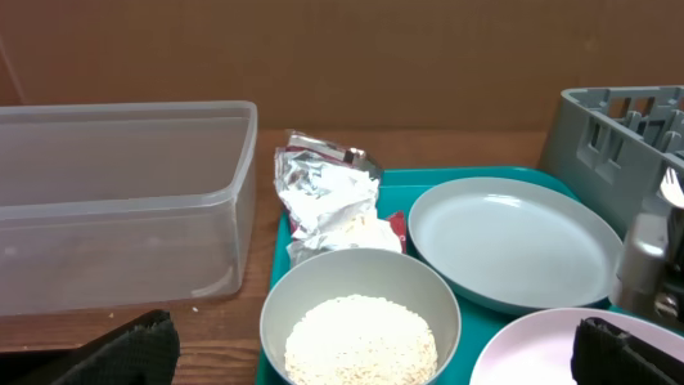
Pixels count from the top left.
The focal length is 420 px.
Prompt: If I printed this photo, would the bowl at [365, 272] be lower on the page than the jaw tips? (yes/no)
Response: No

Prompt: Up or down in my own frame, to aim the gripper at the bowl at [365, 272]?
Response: Down

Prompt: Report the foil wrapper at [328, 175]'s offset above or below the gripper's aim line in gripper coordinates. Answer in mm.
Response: 90 mm down

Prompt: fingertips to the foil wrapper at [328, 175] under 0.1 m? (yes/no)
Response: No

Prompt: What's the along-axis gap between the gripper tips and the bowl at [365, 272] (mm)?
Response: 174 mm

